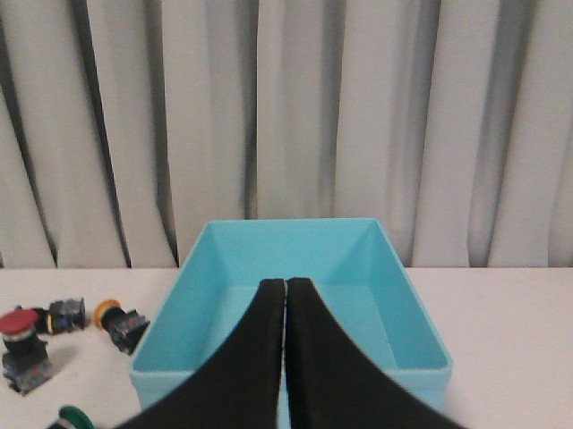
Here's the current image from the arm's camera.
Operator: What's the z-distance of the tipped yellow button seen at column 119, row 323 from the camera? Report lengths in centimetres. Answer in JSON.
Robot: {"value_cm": 52.0}
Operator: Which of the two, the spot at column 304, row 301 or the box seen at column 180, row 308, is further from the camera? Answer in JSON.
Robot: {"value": "box seen at column 180, row 308"}
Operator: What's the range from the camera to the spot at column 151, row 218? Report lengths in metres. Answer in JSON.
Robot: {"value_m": 0.666}
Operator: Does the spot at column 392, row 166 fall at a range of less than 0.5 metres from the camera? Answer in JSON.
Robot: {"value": false}
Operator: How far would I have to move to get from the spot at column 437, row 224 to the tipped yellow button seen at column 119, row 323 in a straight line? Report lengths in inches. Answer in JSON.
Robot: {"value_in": 17.8}
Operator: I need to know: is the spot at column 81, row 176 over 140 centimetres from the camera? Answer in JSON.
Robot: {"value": false}
